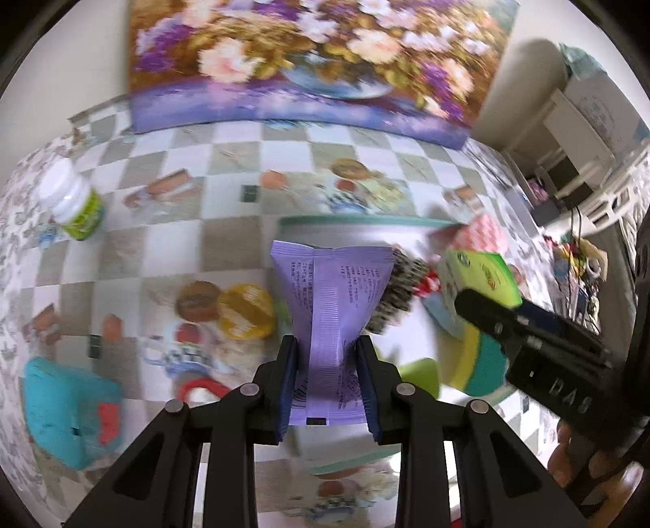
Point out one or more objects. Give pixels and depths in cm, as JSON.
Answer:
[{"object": "desk", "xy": [228, 244], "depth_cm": 23.6}]

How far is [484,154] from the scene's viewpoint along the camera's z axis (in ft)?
1.430

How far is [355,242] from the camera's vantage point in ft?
0.867

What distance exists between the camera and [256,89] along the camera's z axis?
0.263 metres

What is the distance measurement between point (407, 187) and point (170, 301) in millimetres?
323

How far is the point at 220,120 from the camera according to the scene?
0.948 feet

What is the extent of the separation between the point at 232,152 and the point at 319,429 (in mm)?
327

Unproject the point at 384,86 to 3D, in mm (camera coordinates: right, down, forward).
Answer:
(91, -293, 286)

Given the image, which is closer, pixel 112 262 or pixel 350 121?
pixel 112 262

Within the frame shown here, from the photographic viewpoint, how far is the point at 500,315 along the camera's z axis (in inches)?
4.04

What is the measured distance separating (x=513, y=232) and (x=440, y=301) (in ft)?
0.926

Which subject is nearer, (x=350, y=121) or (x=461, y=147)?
(x=350, y=121)

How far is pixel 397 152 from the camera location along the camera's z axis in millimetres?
341

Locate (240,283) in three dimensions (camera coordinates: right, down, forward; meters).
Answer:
(-0.079, 0.004, 0.227)

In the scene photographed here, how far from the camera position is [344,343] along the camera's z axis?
10.4cm

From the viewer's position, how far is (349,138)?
0.328m

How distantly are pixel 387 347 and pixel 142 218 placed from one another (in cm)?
30.1

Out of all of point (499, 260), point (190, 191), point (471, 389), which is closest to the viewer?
point (499, 260)
